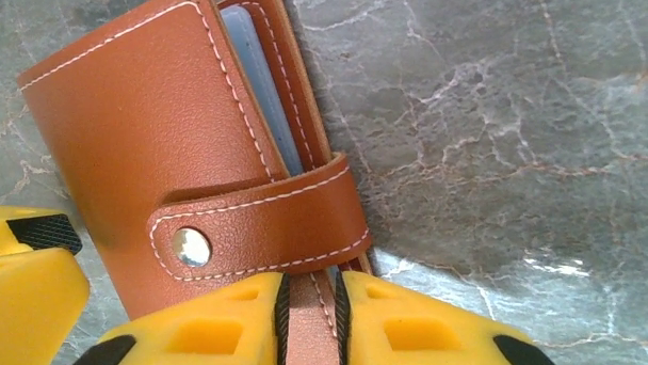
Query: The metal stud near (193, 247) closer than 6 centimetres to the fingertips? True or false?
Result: True.
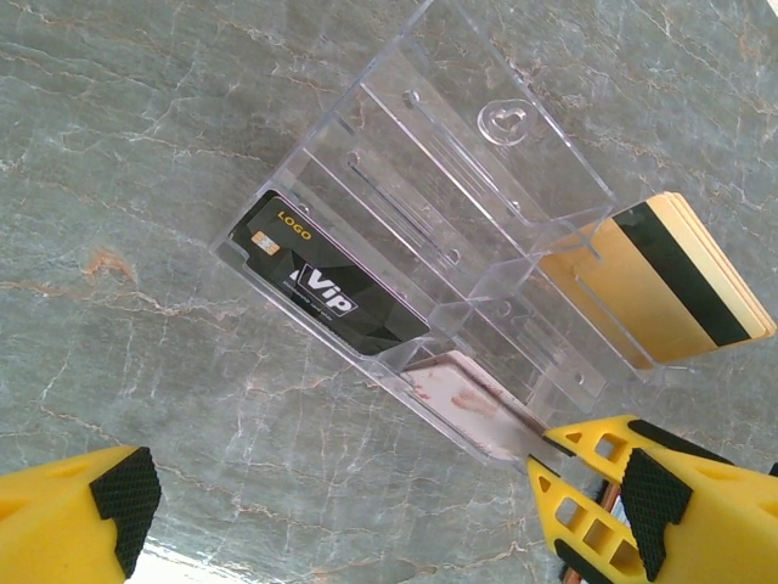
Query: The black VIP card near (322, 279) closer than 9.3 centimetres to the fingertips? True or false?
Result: False.
